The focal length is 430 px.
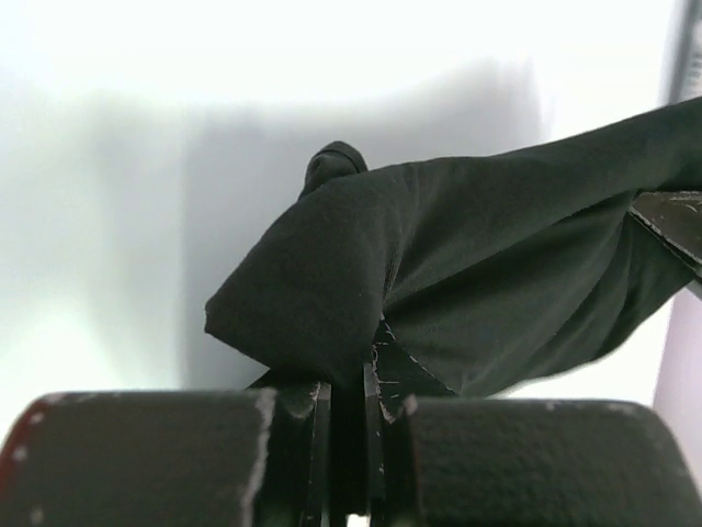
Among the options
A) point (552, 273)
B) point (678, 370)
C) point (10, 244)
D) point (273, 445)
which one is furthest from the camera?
point (678, 370)

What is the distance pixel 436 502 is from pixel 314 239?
8.0cm

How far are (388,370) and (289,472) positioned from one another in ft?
0.15

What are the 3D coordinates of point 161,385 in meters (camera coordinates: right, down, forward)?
(-0.077, 0.047, 0.170)

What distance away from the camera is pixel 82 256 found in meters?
0.14

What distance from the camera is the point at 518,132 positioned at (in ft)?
0.96

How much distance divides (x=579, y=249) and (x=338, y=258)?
0.522ft

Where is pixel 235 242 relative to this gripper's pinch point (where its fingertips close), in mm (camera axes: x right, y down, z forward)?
(-48, -28, 29)

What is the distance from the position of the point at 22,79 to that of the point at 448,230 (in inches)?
5.64

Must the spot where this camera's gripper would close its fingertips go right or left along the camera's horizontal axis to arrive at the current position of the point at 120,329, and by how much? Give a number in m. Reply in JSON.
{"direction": "left", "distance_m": 0.084}

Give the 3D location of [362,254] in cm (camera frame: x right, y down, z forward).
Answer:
(0.2, -0.3, 10.9)

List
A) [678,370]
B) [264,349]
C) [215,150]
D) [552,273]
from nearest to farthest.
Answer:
[264,349] → [215,150] → [552,273] → [678,370]

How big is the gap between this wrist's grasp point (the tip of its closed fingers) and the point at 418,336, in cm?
3.7

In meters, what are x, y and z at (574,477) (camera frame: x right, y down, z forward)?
(0.016, 0.015, 0.030)

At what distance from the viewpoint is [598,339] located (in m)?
0.26

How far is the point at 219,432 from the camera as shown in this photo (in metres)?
0.03

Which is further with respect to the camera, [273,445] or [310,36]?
[310,36]

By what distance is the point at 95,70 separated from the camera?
0.448 ft

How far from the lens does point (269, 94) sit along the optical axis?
0.17 meters

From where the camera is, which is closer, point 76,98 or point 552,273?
point 76,98

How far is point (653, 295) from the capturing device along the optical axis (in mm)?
248

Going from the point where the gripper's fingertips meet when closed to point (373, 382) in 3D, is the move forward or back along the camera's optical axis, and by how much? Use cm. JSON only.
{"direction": "back", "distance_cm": 6.6}

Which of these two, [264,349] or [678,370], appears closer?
[264,349]

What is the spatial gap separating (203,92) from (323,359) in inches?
4.60

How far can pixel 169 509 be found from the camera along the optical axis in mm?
29

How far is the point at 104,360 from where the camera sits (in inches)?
6.08

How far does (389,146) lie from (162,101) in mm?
112
